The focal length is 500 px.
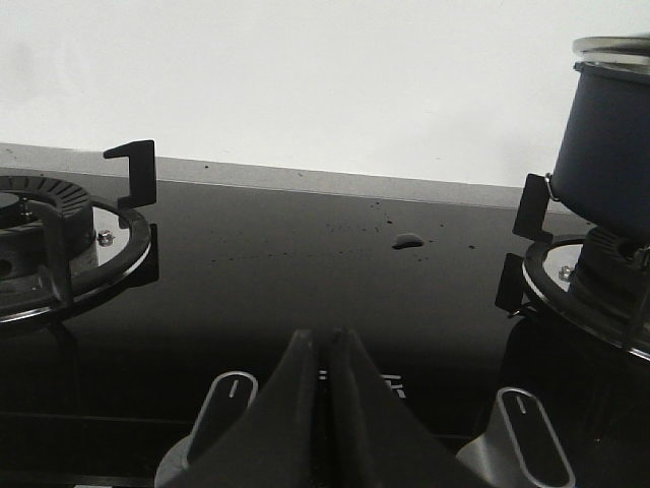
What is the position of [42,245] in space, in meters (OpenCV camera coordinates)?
(-0.158, 0.012, 0.281)

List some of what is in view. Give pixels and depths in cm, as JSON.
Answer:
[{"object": "pot", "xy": [609, 133], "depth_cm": 27.2}]

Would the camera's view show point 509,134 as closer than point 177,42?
No

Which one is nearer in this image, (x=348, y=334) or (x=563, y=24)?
(x=348, y=334)

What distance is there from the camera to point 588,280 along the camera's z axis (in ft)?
1.056

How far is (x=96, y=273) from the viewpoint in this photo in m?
0.295

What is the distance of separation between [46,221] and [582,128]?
0.294 metres

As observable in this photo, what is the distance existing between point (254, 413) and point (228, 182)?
1.447ft

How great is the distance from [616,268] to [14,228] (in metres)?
0.350

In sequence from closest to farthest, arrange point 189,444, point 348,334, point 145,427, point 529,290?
point 348,334, point 189,444, point 145,427, point 529,290

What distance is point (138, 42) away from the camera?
51.3 cm

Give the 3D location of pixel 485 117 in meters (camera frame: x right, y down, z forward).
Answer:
(0.176, -0.117, 0.553)

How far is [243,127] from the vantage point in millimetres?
551

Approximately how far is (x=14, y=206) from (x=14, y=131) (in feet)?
0.958

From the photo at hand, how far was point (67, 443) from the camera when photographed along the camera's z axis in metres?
0.197

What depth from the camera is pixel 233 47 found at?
51.7cm

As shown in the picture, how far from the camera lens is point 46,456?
0.191m

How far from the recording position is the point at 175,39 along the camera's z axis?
1.681ft
